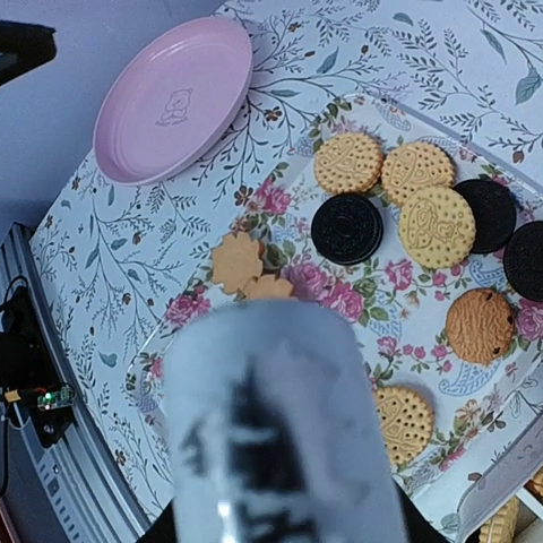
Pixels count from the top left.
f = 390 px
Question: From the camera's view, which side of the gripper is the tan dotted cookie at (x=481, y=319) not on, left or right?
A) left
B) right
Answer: A

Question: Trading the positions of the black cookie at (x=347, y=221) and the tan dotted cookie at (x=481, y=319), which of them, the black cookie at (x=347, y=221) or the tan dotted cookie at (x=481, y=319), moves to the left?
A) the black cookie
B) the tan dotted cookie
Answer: B

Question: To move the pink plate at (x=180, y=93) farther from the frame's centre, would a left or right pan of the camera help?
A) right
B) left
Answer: A

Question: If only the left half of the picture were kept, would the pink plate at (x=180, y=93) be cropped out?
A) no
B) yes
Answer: A

